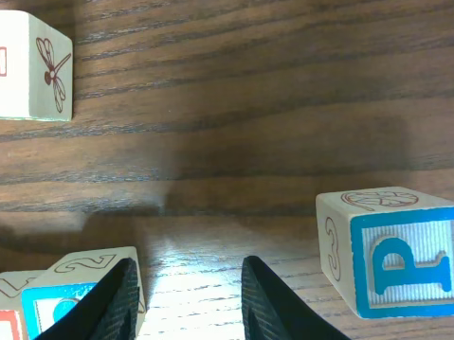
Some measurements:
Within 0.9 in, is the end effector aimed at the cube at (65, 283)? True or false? False.
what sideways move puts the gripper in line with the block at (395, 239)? Right by 56 mm.
